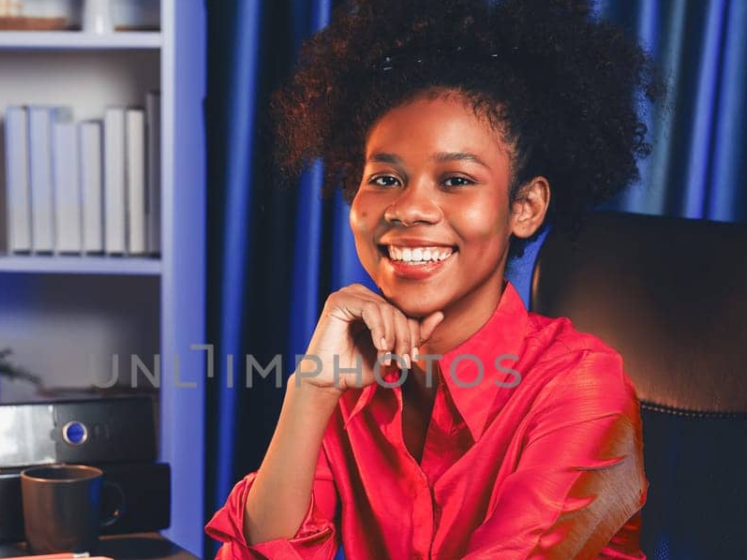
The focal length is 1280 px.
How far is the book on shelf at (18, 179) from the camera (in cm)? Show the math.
Endpoints: (15, 106), (18, 253)
True size ≈ 26.3 cm
Apparent size = sqrt((18 - 15)^2 + (253 - 106)^2) = 147 px
Distance from the camera = focal length * true size / apparent size = 1280 * 26.3 / 147 = 229.0 cm
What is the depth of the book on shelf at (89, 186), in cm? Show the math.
Endpoints: (90, 119), (93, 254)
True size ≈ 24.1 cm
Apparent size = sqrt((93 - 90)^2 + (254 - 119)^2) = 135 px
Distance from the camera = focal length * true size / apparent size = 1280 * 24.1 / 135 = 228.5 cm
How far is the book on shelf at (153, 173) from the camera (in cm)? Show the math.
Endpoints: (152, 90), (152, 255)
True size ≈ 29.3 cm
Apparent size = 255 - 90 = 165 px
Distance from the camera = focal length * true size / apparent size = 1280 * 29.3 / 165 = 227.3 cm
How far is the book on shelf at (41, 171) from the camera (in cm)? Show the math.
Endpoints: (41, 106), (40, 253)
True size ≈ 26.3 cm
Apparent size = sqrt((41 - 40)^2 + (253 - 106)^2) = 147 px
Distance from the camera = focal length * true size / apparent size = 1280 * 26.3 / 147 = 229.0 cm
